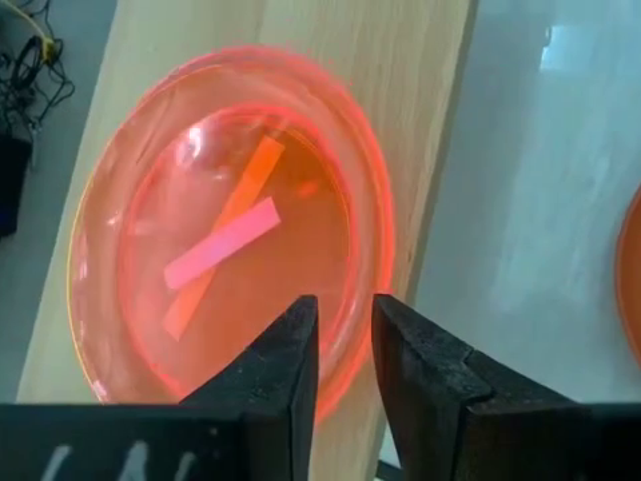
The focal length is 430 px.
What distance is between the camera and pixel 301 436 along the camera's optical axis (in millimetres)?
68

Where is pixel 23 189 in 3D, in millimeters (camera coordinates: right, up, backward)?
(-1374, 238, -1948)

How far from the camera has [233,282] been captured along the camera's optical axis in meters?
0.174

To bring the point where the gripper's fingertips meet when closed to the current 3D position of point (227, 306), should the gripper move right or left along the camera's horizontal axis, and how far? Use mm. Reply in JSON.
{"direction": "left", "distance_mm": 45}

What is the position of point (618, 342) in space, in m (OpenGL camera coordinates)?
(0.162, -0.055, -0.235)

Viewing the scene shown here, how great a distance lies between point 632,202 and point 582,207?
2.8 centimetres

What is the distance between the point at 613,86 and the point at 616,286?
0.122 metres

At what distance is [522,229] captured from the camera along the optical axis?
0.874 ft

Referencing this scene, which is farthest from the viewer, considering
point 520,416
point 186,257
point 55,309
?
point 55,309

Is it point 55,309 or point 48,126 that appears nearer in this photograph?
point 55,309

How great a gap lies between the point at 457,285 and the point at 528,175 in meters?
0.081

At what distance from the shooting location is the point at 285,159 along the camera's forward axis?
0.558ft

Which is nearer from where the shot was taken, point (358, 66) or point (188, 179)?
point (358, 66)

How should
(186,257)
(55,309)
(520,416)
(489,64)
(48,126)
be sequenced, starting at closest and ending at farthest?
(520,416)
(186,257)
(55,309)
(489,64)
(48,126)

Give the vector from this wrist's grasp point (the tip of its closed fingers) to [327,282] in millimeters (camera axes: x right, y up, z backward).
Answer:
(-5, 5, -46)

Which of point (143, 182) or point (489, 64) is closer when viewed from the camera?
point (143, 182)

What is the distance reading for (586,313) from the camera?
0.801 ft

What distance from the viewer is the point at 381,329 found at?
0.096m

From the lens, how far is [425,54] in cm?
15.3

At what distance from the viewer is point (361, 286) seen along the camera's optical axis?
15.0cm

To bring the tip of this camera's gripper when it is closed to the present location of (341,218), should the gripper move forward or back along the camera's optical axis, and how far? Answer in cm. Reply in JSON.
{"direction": "forward", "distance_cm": 4.8}

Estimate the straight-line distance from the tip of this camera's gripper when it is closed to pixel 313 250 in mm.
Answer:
55

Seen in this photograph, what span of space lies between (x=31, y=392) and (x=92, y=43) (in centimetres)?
212.6

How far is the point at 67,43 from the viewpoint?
1.995 m

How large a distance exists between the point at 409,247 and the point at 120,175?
13.4 cm

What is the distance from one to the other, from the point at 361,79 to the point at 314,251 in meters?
0.067

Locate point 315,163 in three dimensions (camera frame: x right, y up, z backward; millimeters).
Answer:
(-2, 29, -164)
